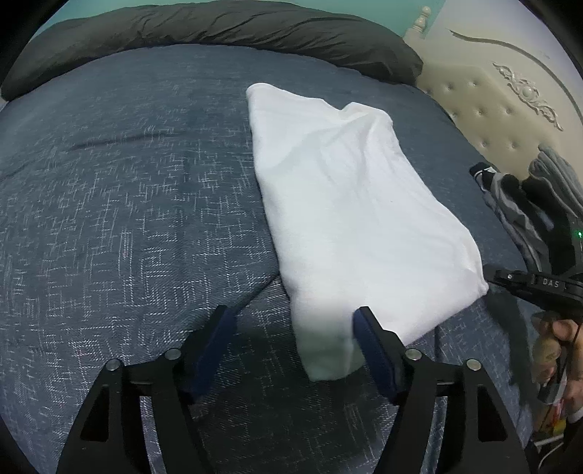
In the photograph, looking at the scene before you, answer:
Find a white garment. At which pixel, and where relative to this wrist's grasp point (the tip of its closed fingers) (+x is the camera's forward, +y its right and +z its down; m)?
[346,201], offset (0.048, 0.045, -0.072)

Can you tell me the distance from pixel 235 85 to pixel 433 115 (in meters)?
0.733

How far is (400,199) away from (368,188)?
40 millimetres

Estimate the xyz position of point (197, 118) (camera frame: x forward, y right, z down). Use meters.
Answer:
(0.223, -0.115, -0.155)

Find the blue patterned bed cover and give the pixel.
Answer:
[127, 218]

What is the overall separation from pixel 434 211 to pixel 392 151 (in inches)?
4.05

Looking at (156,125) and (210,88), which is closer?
(156,125)

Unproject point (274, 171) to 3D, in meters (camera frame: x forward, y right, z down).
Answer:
(0.181, -0.015, -0.063)

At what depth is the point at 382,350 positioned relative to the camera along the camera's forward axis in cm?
7.7

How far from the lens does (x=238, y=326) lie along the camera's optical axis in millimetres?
133

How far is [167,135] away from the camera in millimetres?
194

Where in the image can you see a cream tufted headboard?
(491, 109)

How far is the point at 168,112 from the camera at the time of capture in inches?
8.59

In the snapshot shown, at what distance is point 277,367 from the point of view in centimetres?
12.7

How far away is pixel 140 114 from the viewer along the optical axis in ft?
0.667

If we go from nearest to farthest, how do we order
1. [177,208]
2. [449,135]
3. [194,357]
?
[194,357], [177,208], [449,135]

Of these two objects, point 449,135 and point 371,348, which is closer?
point 371,348

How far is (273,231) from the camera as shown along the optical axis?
15.5 centimetres

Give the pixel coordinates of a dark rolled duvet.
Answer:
(218,26)

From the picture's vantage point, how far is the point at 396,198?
207 millimetres

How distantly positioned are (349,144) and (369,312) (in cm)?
19.9
